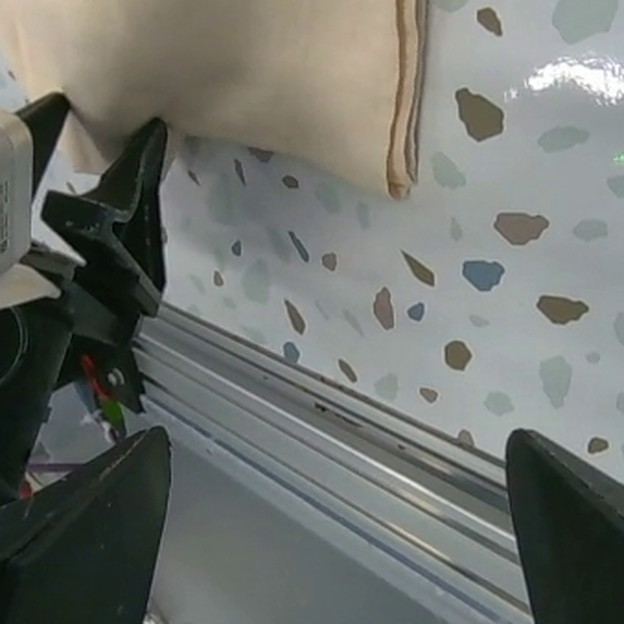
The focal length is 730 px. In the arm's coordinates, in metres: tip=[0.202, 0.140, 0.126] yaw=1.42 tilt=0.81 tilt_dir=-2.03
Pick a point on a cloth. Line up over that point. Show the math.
Cloth: pixel (258, 24)
Going straight down, the gripper lands at: (622, 241)
Gap right in the picture ≈ -0.126 m
Gap up in the picture ≈ 0.046 m
Picture right, in the arm's axes = (cos(yaw), sin(yaw)) = (cos(1.42), sin(1.42)) = (0.150, 0.989)
Picture up, in the arm's axes = (-sin(yaw), cos(yaw)) = (-0.989, 0.150)
Move = gap right · picture right + gap up · picture up = -0.126 · (0.150, 0.989) + 0.046 · (-0.989, 0.150) = (-0.064, -0.118) m
New position = tip + move = (0.202, 0.140) + (-0.064, -0.118) = (0.138, 0.022) m
Length of the move = √((-0.064)² + (-0.118)²) = 0.134 m
Lined up to begin with (within 0.02 m)? 0.134 ≥ 0.02, so no
